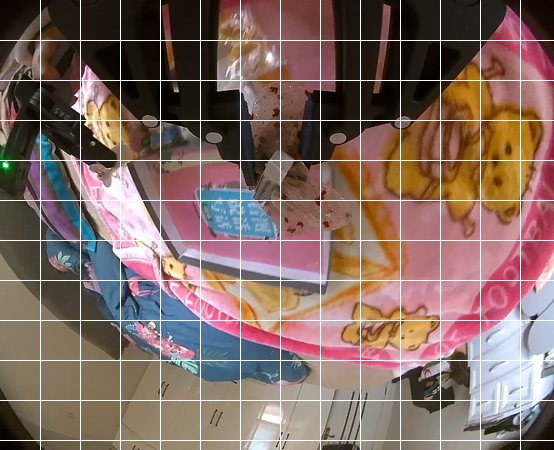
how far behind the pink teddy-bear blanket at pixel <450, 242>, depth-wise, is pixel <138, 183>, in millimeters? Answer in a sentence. Seen from the camera, pixel <138, 183> lies further off than the pink teddy-bear blanket at pixel <450, 242> by about 89 mm.
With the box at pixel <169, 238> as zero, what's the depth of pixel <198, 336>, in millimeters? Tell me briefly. Depth-wise, pixel <198, 336> exceeds the box at pixel <169, 238> by 144 mm.
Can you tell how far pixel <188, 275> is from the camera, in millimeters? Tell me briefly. The picture puts pixel <188, 275> at a depth of 479 mm.
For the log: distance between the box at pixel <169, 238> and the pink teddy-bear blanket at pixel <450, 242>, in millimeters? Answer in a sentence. The 3D distance between the box at pixel <169, 238> and the pink teddy-bear blanket at pixel <450, 242> comes to 467 mm.
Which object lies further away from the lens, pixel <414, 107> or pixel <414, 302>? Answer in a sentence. Comparing pixel <414, 107> with pixel <414, 302>, the object at greater depth is pixel <414, 302>.
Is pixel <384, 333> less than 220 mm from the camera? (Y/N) N.
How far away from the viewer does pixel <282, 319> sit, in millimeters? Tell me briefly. In camera coordinates, pixel <282, 319> has a depth of 484 mm.
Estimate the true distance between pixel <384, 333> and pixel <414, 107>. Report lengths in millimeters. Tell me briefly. The distance separating pixel <384, 333> and pixel <414, 107> is roughly 452 mm.
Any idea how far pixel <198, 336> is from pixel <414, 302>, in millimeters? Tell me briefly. The distance from pixel <198, 336> to pixel <414, 302> is 543 mm.
